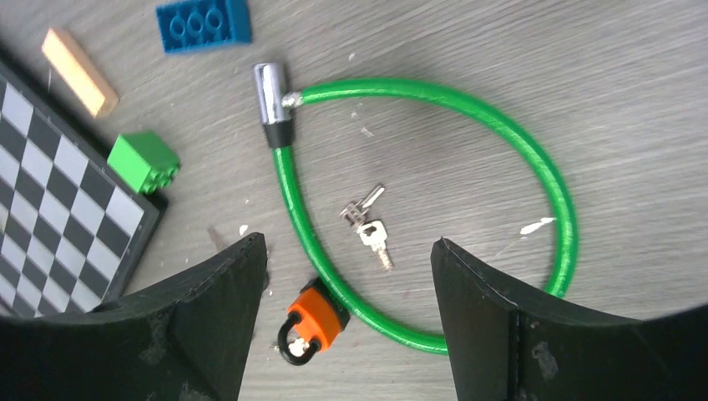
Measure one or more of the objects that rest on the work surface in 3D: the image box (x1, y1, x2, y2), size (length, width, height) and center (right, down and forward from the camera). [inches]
orange padlock: [278, 278, 350, 366], [1.7, 1.3, 1.8], [-1.2, 3.5, 11.1] in

